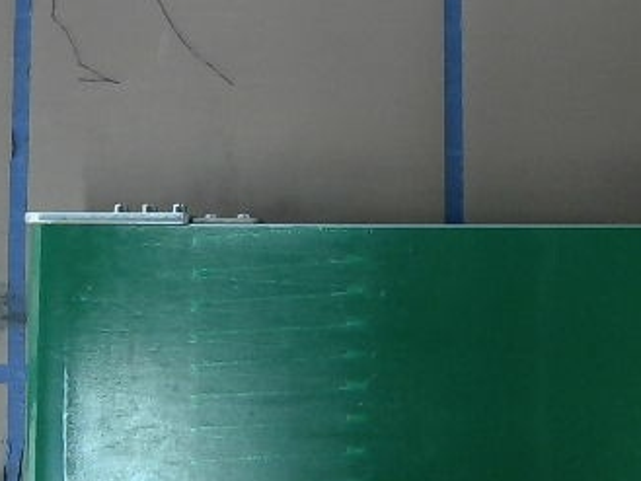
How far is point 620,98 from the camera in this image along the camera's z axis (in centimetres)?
49.8

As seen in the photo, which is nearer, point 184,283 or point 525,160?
point 184,283

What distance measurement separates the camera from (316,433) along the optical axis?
419mm

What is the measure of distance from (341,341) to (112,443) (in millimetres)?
119

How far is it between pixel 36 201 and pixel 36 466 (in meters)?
0.16

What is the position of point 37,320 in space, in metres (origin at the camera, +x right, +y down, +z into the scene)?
(-0.135, 0.038, 0.424)

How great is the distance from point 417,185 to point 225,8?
14.7 cm

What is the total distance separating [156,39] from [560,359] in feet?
0.91

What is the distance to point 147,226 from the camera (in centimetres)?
42.6

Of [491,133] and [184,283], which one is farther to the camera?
[491,133]

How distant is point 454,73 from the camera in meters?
0.50

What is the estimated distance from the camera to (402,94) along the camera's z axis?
1.643 feet

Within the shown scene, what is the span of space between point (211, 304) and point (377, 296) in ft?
0.26

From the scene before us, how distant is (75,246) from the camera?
1.395 feet

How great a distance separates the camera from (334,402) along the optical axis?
16.54 inches

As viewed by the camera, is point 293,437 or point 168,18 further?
point 168,18

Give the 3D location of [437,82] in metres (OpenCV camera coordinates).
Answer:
(0.064, -0.087, 0.501)

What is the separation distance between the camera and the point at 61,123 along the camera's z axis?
1.655 ft

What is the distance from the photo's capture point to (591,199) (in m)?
0.49

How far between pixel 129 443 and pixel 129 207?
0.14 meters

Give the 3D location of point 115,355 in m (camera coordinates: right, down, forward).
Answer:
(-0.097, 0.055, 0.422)
